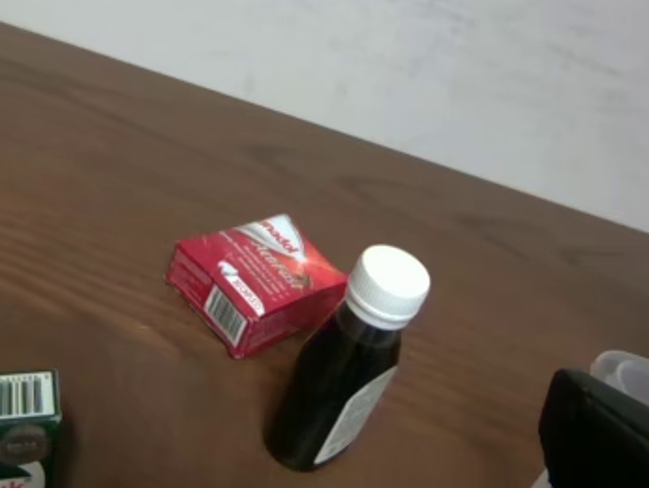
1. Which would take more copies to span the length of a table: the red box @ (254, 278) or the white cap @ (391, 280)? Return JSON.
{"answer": "the white cap"}
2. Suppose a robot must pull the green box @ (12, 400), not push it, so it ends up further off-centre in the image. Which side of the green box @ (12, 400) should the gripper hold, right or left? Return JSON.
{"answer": "left"}
